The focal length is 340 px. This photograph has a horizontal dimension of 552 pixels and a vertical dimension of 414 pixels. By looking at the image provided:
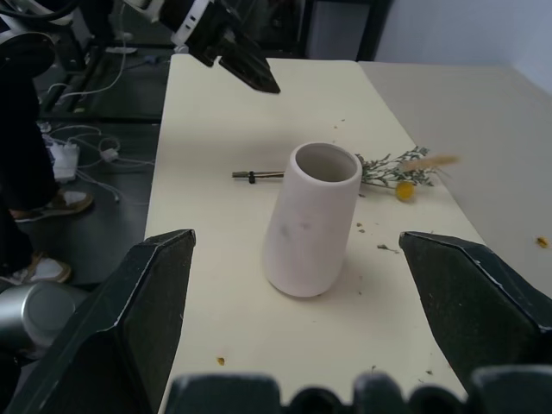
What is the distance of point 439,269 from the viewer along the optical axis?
83mm

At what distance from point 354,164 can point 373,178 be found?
0.681 feet

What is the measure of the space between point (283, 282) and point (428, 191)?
27.1 centimetres

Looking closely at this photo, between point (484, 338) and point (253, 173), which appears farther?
point (253, 173)

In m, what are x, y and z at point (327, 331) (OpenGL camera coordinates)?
(0.052, -0.115, -0.312)

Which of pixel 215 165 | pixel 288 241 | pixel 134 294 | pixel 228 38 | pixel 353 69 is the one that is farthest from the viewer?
pixel 353 69

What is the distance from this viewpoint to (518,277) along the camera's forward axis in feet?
0.22

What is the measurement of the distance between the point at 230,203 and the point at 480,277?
35.5 centimetres

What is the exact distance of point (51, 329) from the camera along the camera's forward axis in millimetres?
379

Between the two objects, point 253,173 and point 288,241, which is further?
point 253,173

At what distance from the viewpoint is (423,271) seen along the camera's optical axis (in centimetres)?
9.0

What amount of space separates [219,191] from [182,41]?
0.17m

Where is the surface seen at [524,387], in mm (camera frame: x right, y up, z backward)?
(36, -26, -48)

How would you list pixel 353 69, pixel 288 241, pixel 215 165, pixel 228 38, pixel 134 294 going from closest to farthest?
pixel 134 294, pixel 288 241, pixel 228 38, pixel 215 165, pixel 353 69

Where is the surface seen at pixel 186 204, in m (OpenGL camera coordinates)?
(-0.100, 0.002, -0.401)

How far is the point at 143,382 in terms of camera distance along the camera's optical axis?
0.06m

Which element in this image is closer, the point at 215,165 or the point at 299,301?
the point at 299,301

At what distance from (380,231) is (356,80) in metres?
0.41

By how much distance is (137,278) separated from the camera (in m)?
0.07

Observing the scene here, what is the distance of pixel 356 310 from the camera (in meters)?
0.33

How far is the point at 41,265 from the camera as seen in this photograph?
107.5 cm

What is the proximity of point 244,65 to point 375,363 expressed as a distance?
33.1 cm

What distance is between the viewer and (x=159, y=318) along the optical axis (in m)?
0.07
